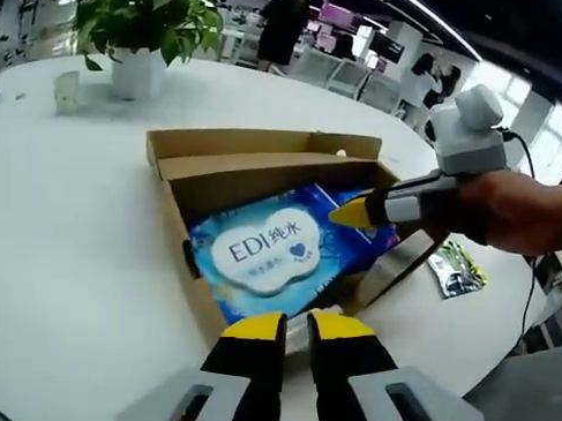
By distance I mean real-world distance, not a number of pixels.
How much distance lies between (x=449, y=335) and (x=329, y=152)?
0.35 metres

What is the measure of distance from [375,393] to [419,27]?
719.1 cm

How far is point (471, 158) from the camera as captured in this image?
6.16 inches

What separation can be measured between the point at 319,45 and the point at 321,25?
0.39 metres

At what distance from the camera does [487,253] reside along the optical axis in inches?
16.96

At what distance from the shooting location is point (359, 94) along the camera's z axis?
9.114 ft

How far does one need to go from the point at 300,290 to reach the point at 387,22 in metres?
7.52

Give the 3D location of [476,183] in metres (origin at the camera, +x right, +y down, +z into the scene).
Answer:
(0.164, -0.022, 0.157)

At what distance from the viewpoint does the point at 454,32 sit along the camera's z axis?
10.426ft

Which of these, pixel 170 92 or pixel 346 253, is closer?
pixel 346 253

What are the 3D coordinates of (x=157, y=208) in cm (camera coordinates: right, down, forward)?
(-14.9, -0.2, 26.7)

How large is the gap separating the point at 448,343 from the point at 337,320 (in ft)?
0.89

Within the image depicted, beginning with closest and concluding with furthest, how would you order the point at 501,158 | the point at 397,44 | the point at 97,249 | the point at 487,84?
the point at 501,158 < the point at 97,249 < the point at 397,44 < the point at 487,84

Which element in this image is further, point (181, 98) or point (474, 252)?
point (181, 98)

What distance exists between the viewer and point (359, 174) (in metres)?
0.32

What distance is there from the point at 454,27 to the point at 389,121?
5142 millimetres

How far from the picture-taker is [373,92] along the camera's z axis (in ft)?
9.12

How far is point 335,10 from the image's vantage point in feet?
8.05

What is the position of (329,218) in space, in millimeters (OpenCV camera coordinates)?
(51, 9, 255)

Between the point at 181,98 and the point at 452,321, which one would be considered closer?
the point at 452,321

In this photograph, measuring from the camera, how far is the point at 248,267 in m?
0.21

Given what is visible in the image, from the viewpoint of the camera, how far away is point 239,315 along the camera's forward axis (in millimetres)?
181

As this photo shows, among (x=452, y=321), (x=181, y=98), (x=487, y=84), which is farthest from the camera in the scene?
(x=487, y=84)
